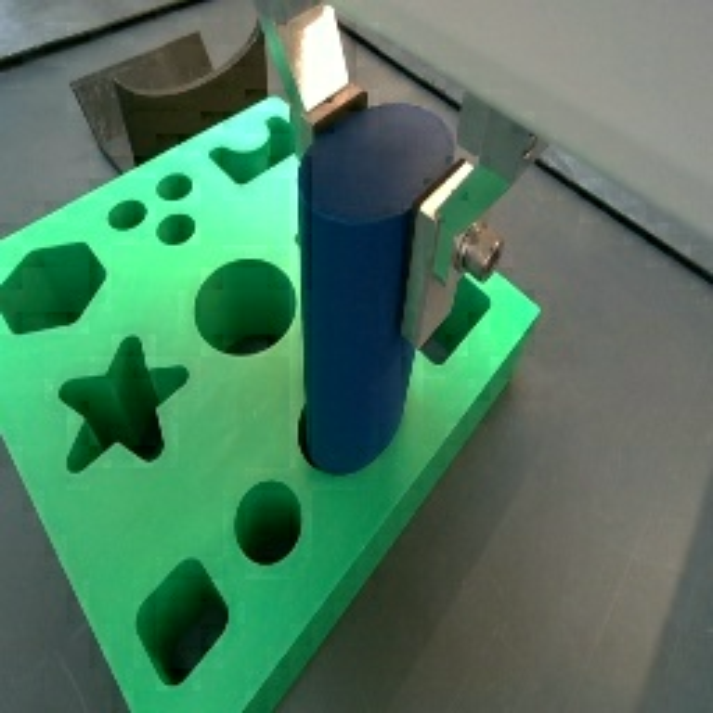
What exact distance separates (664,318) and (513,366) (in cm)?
14.5

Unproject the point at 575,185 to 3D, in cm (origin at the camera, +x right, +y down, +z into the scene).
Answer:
(20.0, -11.5, 38.1)

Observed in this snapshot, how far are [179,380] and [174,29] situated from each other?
1.344 feet

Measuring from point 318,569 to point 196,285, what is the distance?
13.2 centimetres

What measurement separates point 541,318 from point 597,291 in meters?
0.055

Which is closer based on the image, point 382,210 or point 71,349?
point 382,210

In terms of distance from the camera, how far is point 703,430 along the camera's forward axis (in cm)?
27.1

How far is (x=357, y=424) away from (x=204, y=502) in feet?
0.222

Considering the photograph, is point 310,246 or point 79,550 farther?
point 79,550

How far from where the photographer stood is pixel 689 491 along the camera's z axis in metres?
0.250

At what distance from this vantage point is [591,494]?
0.806 feet

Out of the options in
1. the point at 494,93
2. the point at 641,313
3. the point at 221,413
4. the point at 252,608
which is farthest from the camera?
the point at 641,313

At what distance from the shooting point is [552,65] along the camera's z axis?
0.207 feet

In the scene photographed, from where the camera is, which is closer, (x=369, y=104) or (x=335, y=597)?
(x=335, y=597)

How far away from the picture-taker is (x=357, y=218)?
109mm

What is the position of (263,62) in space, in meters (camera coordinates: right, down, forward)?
(-0.069, -0.180, 0.351)

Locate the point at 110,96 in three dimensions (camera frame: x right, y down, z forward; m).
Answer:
(-0.198, -0.164, 0.358)

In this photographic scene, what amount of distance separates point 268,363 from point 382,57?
37.5 cm

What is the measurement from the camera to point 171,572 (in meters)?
0.163

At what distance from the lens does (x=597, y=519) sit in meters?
0.238

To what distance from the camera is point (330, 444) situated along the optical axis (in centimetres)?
17.4

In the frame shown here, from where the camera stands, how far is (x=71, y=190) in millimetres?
343

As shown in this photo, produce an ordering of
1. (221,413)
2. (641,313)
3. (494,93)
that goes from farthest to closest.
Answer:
(641,313) > (221,413) > (494,93)
